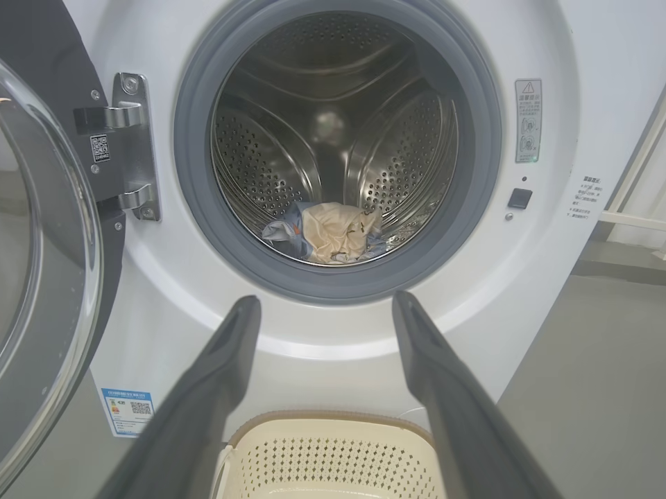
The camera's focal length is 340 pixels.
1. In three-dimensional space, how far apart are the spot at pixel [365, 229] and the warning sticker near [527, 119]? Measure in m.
Around 0.251 metres, point to point.
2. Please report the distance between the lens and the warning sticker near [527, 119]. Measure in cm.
Roughly 31.4 centimetres from the viewpoint.
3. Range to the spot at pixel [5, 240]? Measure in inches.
Roughly 7.7 inches from the viewpoint.
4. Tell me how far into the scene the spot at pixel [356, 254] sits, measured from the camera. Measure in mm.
About 509 millimetres from the camera.
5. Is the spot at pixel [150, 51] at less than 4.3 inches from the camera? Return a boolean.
False
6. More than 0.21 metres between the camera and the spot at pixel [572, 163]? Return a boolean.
True
